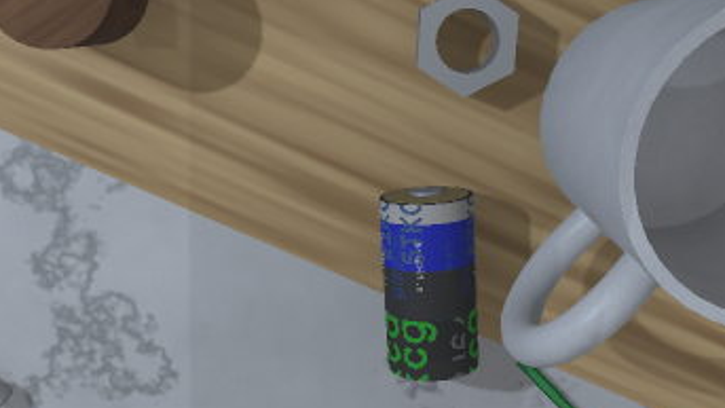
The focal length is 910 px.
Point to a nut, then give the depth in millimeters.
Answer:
(499, 41), 241 millimeters

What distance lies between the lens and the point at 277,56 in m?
0.256

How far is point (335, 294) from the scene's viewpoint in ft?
0.887

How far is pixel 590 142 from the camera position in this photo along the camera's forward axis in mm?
198

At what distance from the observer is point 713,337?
27.1cm

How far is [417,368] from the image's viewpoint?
0.248 meters

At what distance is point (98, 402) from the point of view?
0.278 m

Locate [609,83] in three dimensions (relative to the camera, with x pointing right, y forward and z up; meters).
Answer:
(0.053, 0.195, 0.026)

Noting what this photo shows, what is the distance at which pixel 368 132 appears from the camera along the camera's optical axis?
10.24 inches

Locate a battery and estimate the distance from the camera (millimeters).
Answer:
(430, 282), 242 millimeters

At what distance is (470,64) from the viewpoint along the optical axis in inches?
10.08
